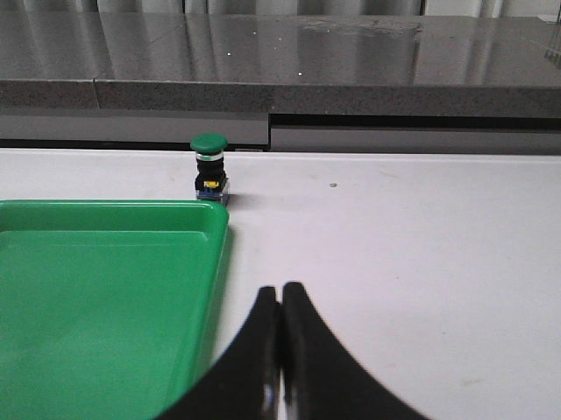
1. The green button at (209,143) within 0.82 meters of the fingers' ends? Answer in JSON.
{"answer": true}
